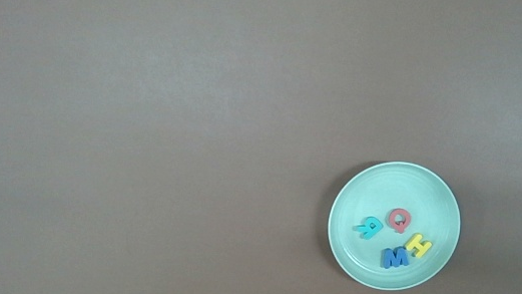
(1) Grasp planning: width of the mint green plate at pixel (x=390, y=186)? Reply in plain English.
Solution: Edge to edge, the mint green plate at pixel (x=390, y=186) spans 7.7 in.
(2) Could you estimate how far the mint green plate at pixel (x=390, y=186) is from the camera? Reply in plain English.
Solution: The mint green plate at pixel (x=390, y=186) appears at a camera distance of 23.3 in.
